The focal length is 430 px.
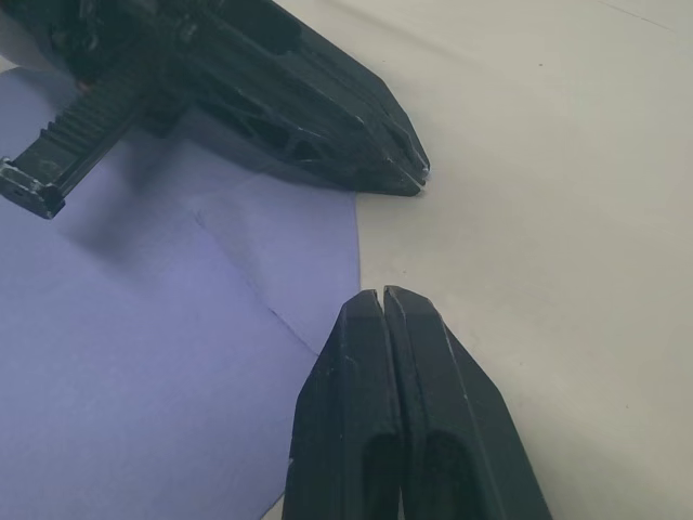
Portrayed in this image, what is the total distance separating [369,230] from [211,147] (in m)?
0.05

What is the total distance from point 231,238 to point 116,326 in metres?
0.03

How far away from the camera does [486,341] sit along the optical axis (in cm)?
9.8

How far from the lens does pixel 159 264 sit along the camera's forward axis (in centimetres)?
10.5

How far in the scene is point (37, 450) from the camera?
0.08m

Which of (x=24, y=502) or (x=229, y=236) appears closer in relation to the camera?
(x=24, y=502)

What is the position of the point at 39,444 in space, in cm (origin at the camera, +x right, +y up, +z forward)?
(-6.2, -3.8, 8.4)

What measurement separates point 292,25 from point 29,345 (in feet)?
0.31

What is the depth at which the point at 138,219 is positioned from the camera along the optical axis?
0.365 feet

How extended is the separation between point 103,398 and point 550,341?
102 mm

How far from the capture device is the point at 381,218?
0.12 metres

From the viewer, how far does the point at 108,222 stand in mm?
110

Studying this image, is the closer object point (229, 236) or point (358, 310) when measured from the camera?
point (358, 310)

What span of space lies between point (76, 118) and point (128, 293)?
0.135 ft

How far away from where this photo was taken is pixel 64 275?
10.2 cm

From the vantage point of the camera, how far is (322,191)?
0.12 metres

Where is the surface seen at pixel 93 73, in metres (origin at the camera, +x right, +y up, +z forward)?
(-0.062, 0.045, 0.102)

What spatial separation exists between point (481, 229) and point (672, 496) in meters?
0.07

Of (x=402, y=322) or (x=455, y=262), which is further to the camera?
(x=455, y=262)

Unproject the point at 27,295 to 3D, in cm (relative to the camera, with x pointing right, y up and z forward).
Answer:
(-7.6, -0.9, 9.9)

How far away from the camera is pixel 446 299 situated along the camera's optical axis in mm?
105
